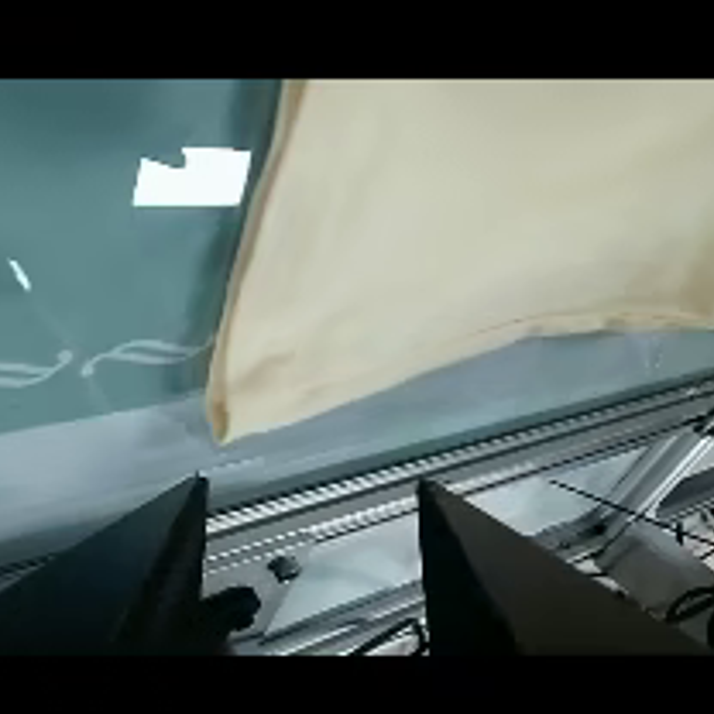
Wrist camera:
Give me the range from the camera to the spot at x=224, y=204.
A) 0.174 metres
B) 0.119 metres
A)
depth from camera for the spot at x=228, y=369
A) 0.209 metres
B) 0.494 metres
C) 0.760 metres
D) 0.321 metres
A)
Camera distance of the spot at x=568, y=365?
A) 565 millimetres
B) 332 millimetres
B)
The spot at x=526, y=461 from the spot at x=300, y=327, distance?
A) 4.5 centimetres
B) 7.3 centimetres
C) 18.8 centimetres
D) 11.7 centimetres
C)
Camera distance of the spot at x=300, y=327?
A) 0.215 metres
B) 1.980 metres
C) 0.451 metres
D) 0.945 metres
A)
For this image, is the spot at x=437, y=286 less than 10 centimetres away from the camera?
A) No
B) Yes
A)
